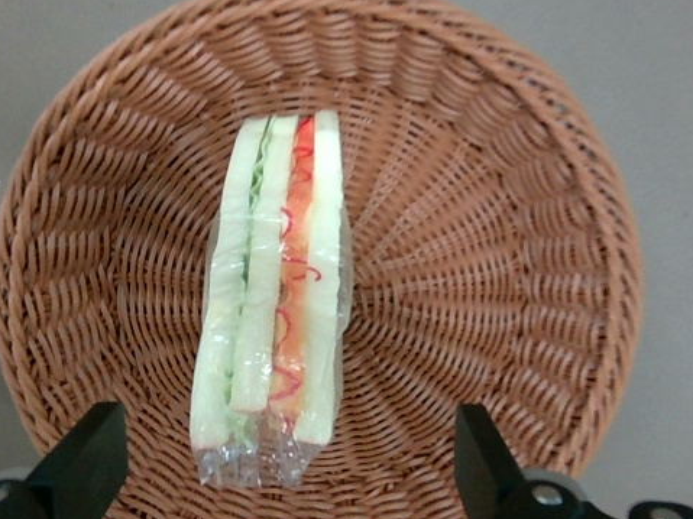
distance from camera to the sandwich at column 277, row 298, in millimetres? 204 mm
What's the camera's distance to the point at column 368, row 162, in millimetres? 278 mm
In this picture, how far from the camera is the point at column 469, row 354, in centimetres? 30.2 cm
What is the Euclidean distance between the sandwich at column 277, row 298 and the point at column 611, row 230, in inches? 5.8 in
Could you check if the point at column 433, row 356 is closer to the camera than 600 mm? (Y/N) Y
